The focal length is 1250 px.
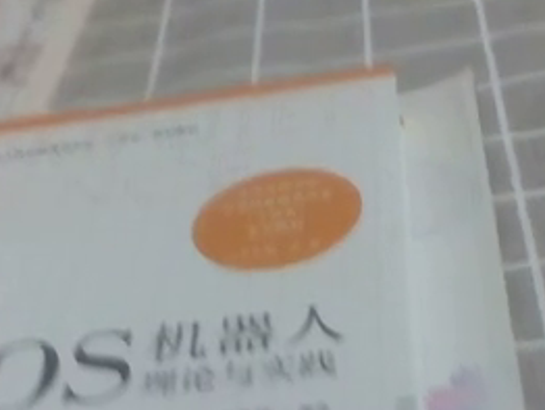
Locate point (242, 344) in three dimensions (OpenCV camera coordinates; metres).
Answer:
(-0.008, 0.036, 0.327)

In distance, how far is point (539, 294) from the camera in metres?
0.39

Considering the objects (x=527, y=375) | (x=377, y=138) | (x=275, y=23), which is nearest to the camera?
(x=527, y=375)

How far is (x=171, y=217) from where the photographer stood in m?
0.38

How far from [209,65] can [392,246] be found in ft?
0.76

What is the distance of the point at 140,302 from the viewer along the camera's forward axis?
13.78 inches

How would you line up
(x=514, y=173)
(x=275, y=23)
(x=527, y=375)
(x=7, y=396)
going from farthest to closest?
(x=275, y=23) → (x=514, y=173) → (x=527, y=375) → (x=7, y=396)

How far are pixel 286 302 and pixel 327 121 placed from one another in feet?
0.31

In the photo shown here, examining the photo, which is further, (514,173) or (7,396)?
(514,173)

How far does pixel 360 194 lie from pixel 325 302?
0.05 m

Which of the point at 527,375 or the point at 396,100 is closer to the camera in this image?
the point at 527,375

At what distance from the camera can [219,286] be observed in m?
0.35

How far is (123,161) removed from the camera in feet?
1.37

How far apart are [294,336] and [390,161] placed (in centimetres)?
8.3

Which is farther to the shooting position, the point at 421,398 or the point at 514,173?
the point at 514,173

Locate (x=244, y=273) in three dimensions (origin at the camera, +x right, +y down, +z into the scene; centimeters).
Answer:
(-0.8, 1.9, 35.3)

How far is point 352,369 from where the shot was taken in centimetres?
31.1

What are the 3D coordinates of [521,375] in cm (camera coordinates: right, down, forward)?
(7.0, 4.8, 35.6)

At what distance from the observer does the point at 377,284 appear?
33.8cm

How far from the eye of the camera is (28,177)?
41.9 centimetres

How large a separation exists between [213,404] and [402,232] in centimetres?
8.1

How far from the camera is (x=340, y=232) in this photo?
0.36 m

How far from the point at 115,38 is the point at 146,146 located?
0.636 ft
